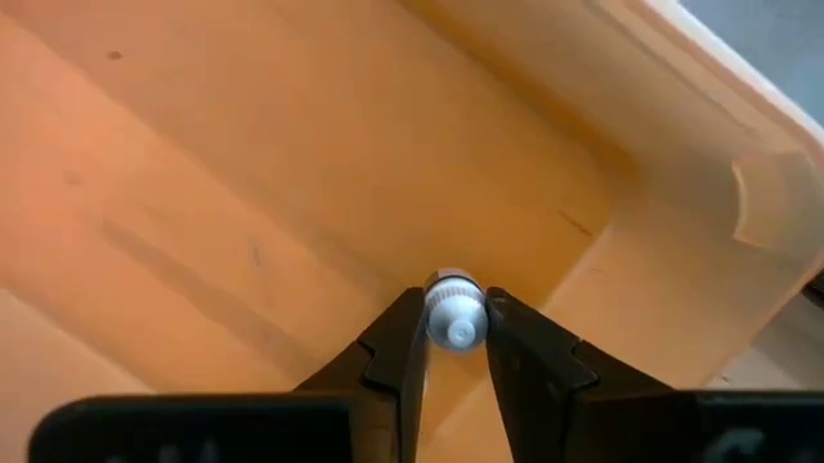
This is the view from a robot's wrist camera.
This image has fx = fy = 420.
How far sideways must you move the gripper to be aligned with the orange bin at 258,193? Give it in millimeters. left by 67
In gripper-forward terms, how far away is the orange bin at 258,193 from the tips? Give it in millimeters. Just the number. 46
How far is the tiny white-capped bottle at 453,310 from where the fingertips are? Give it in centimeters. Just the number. 1.2
